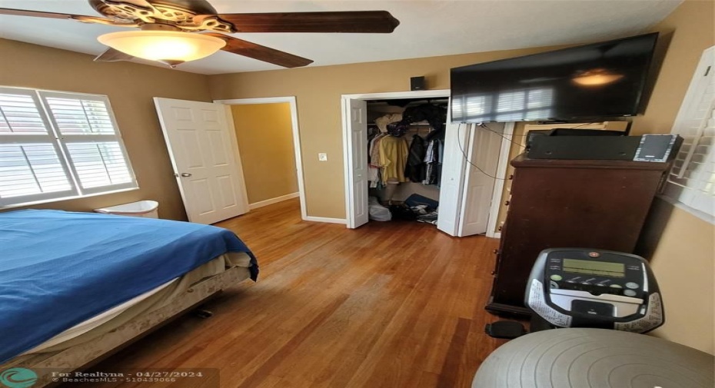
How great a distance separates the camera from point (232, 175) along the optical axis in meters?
3.88

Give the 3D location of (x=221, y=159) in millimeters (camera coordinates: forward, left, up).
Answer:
(3705, 2063, 526)

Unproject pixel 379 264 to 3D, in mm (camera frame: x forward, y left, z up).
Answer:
(2535, -228, -736)

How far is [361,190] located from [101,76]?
323 centimetres

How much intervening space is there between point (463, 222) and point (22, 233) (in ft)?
12.8

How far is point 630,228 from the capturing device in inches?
49.0

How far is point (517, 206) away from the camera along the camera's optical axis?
4.79 feet

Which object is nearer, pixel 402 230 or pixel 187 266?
pixel 187 266

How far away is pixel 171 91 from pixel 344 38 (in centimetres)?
260

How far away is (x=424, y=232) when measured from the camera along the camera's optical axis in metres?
3.33

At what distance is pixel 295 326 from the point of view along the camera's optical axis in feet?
5.69

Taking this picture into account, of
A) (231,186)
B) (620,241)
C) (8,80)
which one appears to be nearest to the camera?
(620,241)

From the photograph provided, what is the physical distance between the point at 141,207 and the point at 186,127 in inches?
45.6

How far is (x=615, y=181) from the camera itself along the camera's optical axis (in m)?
1.22

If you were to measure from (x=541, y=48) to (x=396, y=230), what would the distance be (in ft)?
8.33

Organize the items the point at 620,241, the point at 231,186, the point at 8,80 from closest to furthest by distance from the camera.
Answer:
the point at 620,241, the point at 8,80, the point at 231,186

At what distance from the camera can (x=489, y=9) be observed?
1.65 meters

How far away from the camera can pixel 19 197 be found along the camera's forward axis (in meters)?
2.27

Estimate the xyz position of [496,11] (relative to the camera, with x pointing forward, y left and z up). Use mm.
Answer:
(1686, -960, 1260)

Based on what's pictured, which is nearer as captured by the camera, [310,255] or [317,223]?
[310,255]

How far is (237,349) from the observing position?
155 centimetres

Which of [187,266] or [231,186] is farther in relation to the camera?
[231,186]

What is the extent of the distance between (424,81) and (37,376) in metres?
3.54
